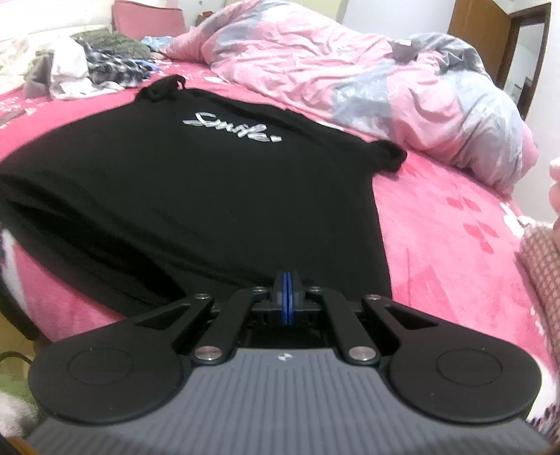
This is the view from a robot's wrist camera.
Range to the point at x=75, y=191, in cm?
17.9 centimetres
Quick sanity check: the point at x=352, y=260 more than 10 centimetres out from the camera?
yes
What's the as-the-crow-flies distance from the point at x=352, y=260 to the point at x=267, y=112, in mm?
358 millimetres
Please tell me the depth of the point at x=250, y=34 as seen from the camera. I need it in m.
0.813 metres
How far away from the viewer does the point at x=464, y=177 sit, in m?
0.520 metres
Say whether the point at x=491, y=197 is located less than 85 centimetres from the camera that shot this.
yes
